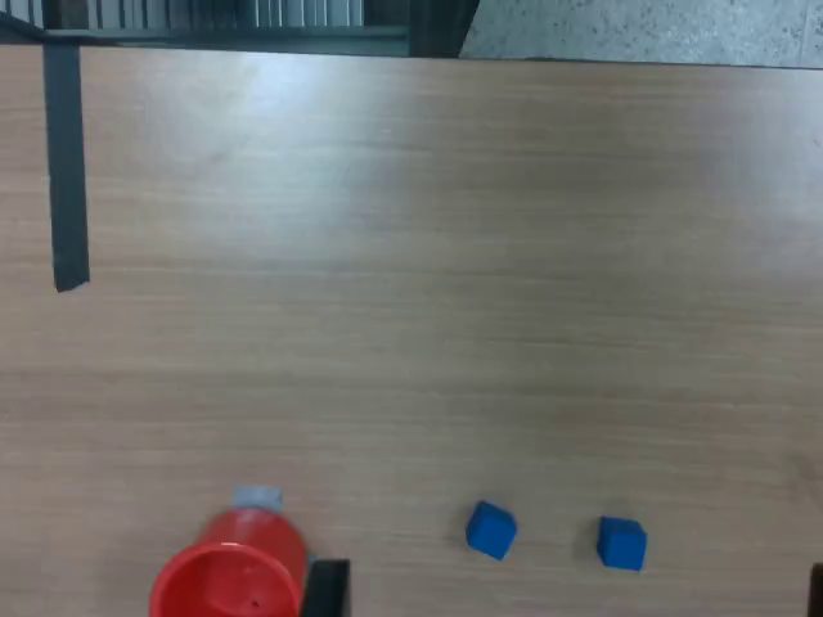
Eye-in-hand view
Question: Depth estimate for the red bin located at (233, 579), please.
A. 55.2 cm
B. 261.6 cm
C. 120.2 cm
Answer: A.

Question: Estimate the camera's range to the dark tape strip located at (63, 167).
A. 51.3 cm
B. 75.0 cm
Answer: A.

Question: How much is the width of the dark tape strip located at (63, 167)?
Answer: 2.4 cm

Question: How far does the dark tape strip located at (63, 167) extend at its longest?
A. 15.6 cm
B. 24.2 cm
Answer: A.

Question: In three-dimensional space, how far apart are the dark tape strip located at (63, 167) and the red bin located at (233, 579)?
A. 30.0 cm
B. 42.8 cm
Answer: A.

